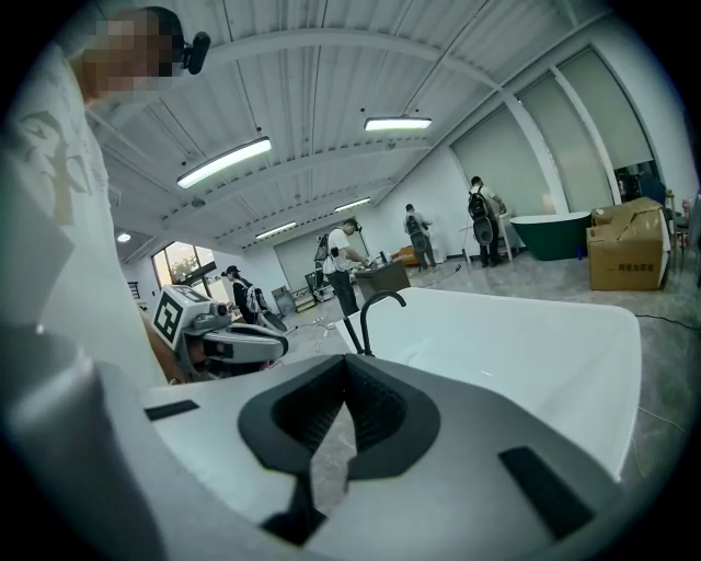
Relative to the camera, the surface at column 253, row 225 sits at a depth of 4.21 m.
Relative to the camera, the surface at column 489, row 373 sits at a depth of 0.70 m.
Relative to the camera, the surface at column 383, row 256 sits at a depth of 2.46 m.
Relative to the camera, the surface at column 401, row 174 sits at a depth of 4.38 m.
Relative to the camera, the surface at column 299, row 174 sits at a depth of 2.93 m.
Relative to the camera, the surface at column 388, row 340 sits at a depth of 1.29 m.
